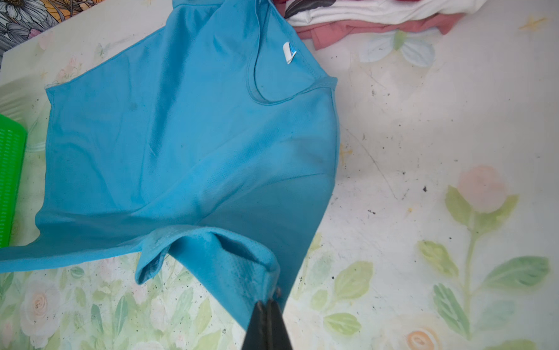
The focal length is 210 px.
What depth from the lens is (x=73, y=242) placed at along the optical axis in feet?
1.039

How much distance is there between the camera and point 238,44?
0.329 meters

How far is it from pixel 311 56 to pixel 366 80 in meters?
0.076

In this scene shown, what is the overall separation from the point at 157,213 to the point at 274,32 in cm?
30.1

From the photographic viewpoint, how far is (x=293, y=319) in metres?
0.244

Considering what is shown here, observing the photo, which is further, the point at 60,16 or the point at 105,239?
the point at 60,16

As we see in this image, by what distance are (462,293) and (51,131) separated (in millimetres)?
737

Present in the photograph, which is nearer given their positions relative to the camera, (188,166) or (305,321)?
(305,321)

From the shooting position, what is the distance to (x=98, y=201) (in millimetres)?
356

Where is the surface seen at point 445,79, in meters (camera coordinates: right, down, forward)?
(0.189, -0.101, 0.265)

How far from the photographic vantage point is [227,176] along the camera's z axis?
11.02 inches

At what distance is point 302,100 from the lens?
10.73 inches

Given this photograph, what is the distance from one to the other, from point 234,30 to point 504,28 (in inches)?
12.90

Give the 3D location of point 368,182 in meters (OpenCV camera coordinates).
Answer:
(0.105, 0.010, 0.259)

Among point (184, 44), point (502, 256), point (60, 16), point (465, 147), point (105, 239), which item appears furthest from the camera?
point (60, 16)

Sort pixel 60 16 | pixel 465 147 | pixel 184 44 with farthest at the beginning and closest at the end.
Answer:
pixel 60 16, pixel 184 44, pixel 465 147

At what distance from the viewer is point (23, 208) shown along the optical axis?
41.1cm

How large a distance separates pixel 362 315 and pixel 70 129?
1.980ft

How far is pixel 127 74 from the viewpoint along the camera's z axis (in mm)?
399

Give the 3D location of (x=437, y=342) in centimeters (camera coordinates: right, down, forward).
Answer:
(15.7, 15.7, 21.0)

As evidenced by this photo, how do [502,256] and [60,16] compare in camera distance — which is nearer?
[502,256]

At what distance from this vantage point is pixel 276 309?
0.260 feet

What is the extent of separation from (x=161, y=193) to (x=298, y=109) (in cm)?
23.6
